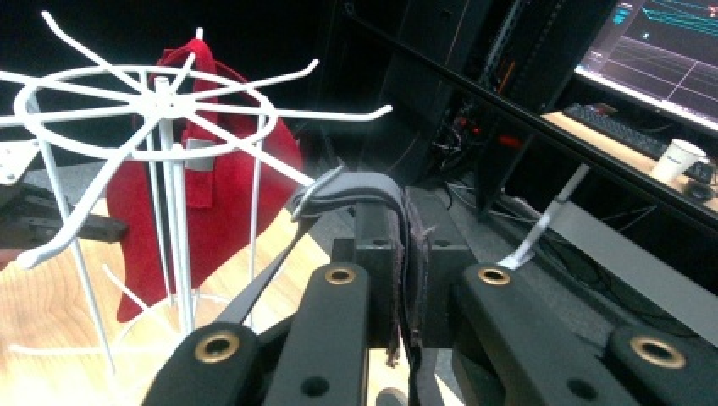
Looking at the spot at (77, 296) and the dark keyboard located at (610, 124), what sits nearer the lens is the spot at (77, 296).
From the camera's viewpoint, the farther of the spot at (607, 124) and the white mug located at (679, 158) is the spot at (607, 124).
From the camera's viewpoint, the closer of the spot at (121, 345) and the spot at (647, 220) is the spot at (121, 345).
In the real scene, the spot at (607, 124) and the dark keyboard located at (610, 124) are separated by 1.6 centimeters, point to point.
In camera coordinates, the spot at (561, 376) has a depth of 4.7 centimeters.
